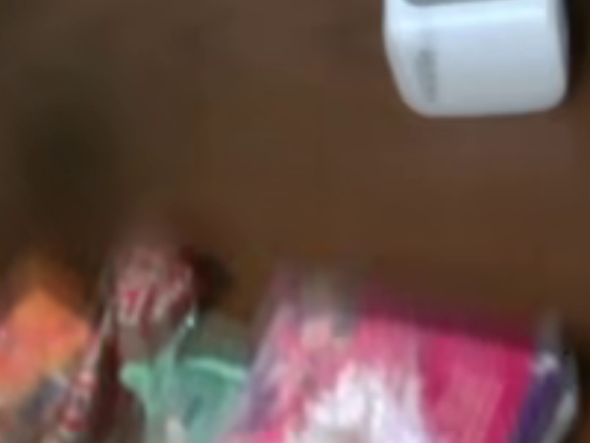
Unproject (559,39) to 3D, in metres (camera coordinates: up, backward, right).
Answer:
(0.085, -0.437, 0.124)

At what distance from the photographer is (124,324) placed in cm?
46.1

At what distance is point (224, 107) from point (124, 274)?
0.453ft

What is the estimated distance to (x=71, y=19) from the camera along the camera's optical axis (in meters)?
0.697

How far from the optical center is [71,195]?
0.587 m

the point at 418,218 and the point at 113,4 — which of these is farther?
the point at 113,4

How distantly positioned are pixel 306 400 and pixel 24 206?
0.298 metres

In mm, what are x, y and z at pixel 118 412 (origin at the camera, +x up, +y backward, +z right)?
(-88, -449, -80)

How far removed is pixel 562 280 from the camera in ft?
1.381

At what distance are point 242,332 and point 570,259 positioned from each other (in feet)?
0.539

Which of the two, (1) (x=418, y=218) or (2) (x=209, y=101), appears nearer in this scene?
(1) (x=418, y=218)

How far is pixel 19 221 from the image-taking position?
1.947 ft

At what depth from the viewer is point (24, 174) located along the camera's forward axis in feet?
2.022

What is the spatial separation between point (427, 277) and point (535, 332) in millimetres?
62

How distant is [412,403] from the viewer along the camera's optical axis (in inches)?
13.71

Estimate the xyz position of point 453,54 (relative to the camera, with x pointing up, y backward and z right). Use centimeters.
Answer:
(8.1, -45.8, 7.8)

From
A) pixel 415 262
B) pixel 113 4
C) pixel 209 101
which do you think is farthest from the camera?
pixel 113 4

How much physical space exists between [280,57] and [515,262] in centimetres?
22.0

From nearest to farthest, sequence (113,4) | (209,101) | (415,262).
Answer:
(415,262) < (209,101) < (113,4)

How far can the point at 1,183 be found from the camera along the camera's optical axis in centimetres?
62.2

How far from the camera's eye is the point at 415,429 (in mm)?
342

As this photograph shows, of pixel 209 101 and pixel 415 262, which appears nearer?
pixel 415 262

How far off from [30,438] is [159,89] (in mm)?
240
